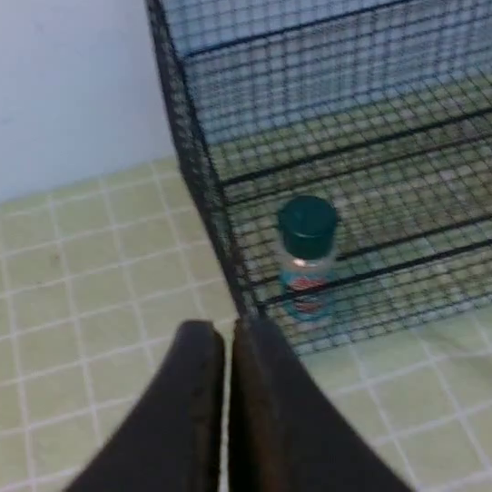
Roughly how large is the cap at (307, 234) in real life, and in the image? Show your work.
Real span ≈ 4.0 cm
Edges: (307, 195), (307, 259)
Apparent span = 259 - 195 = 64 px
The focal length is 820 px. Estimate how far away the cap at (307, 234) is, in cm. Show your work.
Distance from the camera = focal length × real span / apparent span = 820 × 4.0 / 64 = 51.2 cm
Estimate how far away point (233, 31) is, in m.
0.650
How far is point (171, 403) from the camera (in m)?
0.090
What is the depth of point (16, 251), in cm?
68.7
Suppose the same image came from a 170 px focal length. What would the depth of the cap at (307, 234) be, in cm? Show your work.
Distance from the camera = focal length × real span / apparent span = 170 × 4.0 / 64 = 10.6 cm
